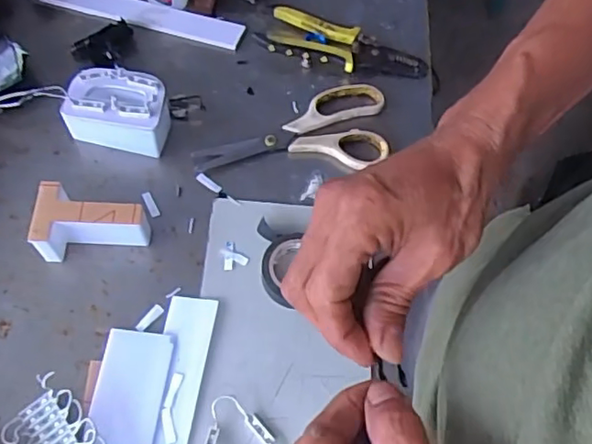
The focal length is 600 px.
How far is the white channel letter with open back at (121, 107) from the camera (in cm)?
53.1
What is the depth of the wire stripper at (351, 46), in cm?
60.2
